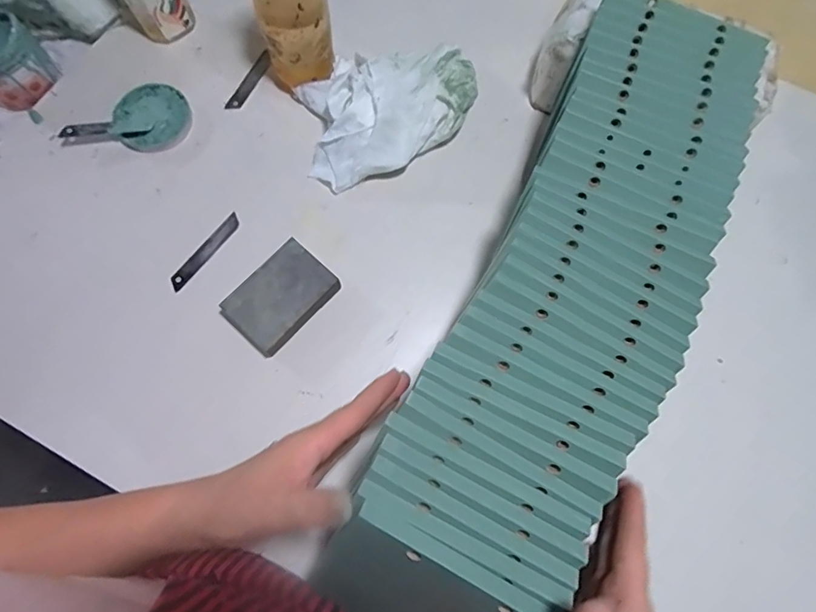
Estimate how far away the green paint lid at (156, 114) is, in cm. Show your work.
Opposite edges: (111, 118), (192, 118)
Actual span ≈ 9.2 cm
Span in pixels = 192 - 111 = 81 px
Focal length ≈ 480 px
Distance = focal length · actual span / span in pixels = 480 · 9.2 / 81 = 54.5 cm
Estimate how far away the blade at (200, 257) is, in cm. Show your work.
Opposite edges: (237, 217), (172, 286)
Actual span ≈ 10.0 cm
Span in pixels = √((237 - 172)² + (286 - 217)²) = 95 px
Distance = focal length · actual span / span in pixels = 480 · 10.0 / 95 = 50.5 cm
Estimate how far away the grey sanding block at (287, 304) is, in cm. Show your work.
Opposite edges: (241, 334), (317, 259)
Actual span ≈ 10.8 cm
Span in pixels = √((317 - 241)² + (334 - 259)²) = 107 px
Distance = focal length · actual span / span in pixels = 480 · 10.8 / 107 = 48.4 cm
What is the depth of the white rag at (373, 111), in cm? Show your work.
Opposite edges: (294, 97), (472, 63)
Actual span ≈ 19.8 cm
Span in pixels = √((472 - 294)² + (97 - 63)²) = 181 px
Distance = focal length · actual span / span in pixels = 480 · 19.8 / 181 = 52.5 cm
